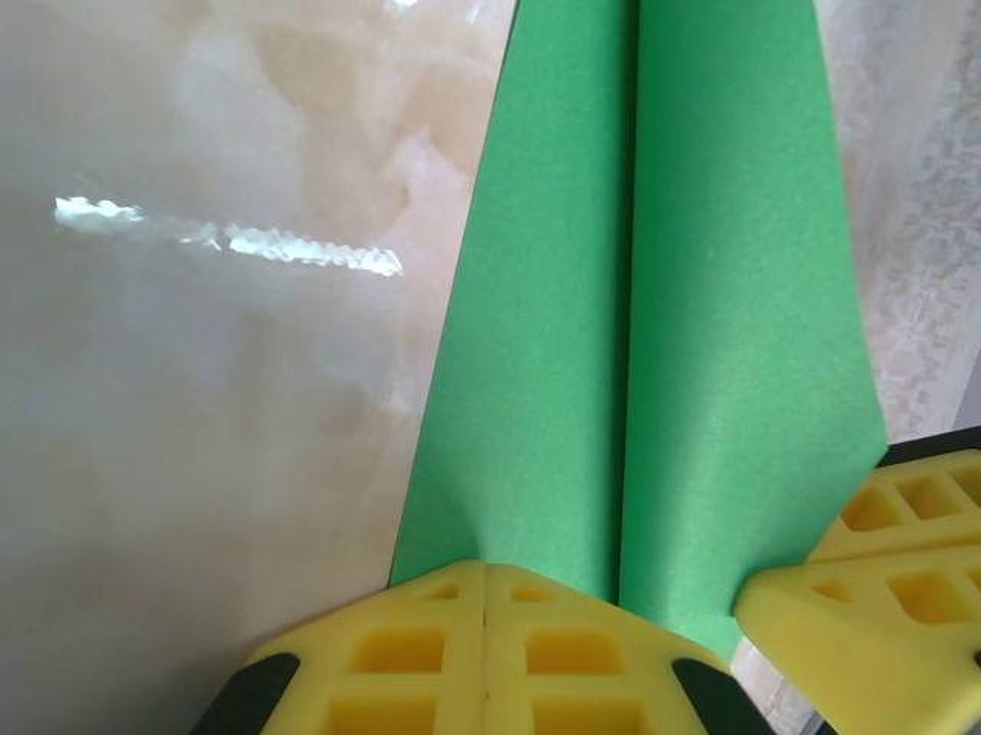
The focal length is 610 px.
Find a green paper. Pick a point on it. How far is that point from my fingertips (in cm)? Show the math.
Where the fingertips would meet: at (485, 592), depth: about 9.4 cm
Green paper: at (754, 420), depth: about 9.5 cm
Ahead = object depth - fingertip depth = 9.5 - 9.4 = 0.1 cm
Right of the fingertips: about 4.3 cm
Down from the fingertips: about -2.7 cm
Total distance = sqrt(ahead^2 + right^2 + down^2) = sqrt(0.1^2 + 4.3^2 + (-2.7)^2) = 5.1 cm
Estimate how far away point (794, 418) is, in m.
0.096
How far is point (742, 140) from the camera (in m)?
0.079
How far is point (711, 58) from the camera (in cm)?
7.6
